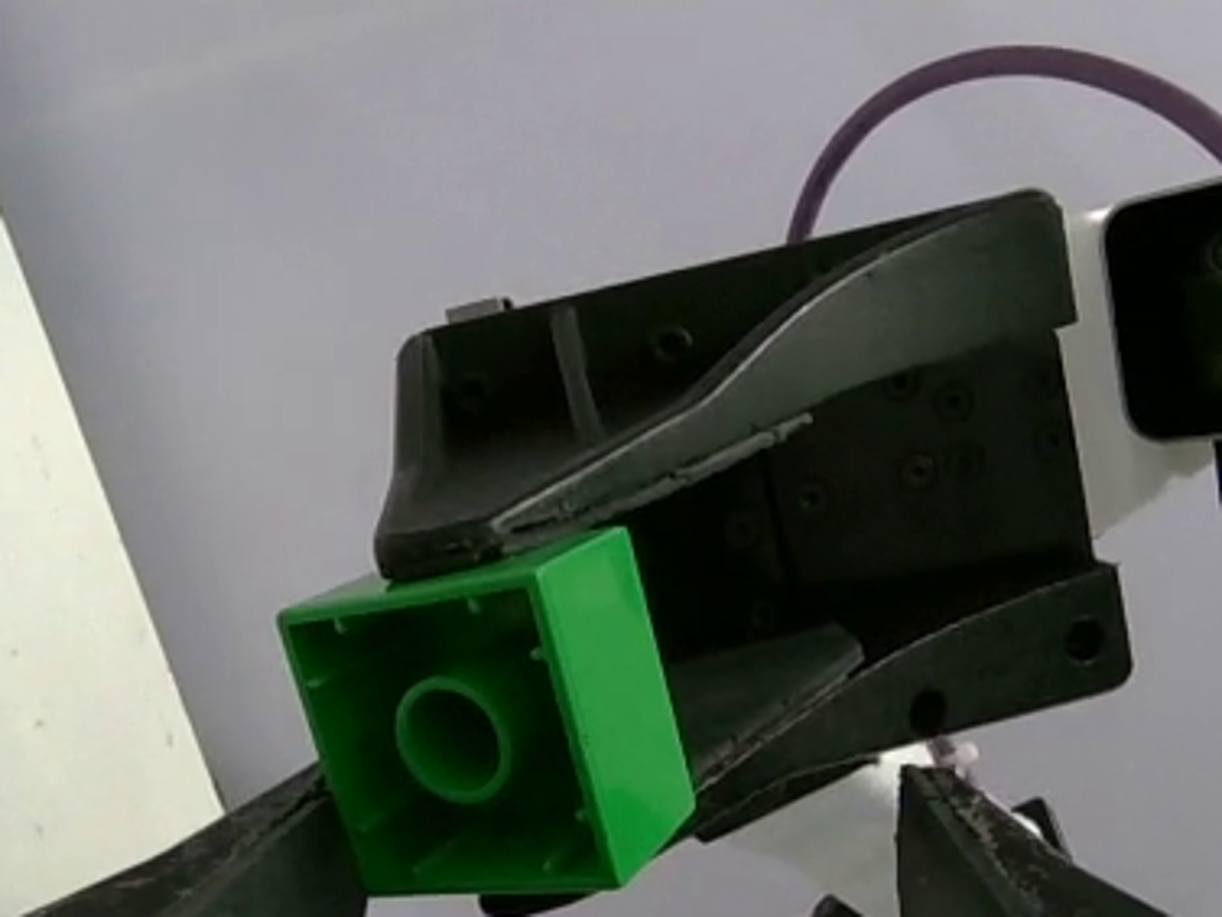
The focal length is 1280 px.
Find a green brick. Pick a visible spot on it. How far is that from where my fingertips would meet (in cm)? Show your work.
Where the fingertips would meet: pixel (628, 790), depth ≈ 14.9 cm
Green brick: pixel (492, 723), depth ≈ 13.3 cm
Ahead = object depth − fingertip depth = 13.3 − 14.9 = -1.6 cm
Right of the fingertips ≈ -1.4 cm
Down from the fingertips ≈ -0.9 cm
Distance = √(ahead² + right² + down²) = √((-1.6)² + (-1.4)² + (-0.9)²) = 2.3 cm
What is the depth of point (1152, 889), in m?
0.859
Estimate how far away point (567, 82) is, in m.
0.753
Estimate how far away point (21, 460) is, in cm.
67.1
